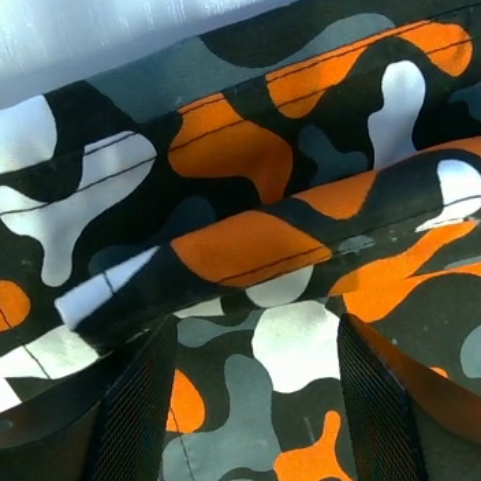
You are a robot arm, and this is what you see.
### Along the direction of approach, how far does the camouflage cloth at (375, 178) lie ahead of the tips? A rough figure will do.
1 cm

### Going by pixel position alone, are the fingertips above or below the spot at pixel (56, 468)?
above

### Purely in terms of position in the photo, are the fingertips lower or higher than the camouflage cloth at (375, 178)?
lower

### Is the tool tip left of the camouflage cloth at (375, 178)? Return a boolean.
true

